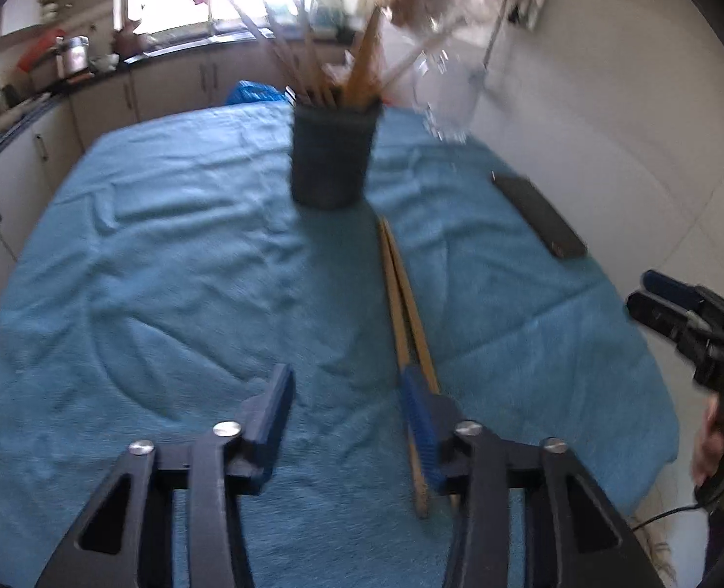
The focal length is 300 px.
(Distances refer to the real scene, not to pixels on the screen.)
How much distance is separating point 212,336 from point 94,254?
0.519ft

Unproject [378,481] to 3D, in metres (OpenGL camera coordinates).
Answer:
(0.010, -0.101, -0.139)

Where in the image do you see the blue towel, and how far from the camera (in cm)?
(166, 271), 19.5 cm

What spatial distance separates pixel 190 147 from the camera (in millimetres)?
316

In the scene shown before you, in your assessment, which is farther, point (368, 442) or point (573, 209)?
point (573, 209)

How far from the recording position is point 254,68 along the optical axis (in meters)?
0.981

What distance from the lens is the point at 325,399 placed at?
16.4 cm

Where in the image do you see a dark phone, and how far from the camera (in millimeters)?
(541, 215), 339 millimeters

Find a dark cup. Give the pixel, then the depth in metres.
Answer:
(332, 154), 0.221 metres

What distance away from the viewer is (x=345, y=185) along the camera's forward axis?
0.249m

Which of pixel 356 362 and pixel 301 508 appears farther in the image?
pixel 356 362

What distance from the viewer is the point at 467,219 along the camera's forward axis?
0.303m

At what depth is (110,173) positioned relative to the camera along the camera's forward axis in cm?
26.4

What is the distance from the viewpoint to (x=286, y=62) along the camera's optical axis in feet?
0.603

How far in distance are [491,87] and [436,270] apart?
0.617 m

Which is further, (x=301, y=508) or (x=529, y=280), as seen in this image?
(x=529, y=280)

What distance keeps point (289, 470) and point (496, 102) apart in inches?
30.39

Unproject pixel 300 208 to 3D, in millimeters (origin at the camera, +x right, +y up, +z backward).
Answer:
(-56, 79, -265)

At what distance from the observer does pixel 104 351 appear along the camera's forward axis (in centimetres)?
14.5

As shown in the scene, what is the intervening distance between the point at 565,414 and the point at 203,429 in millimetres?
249
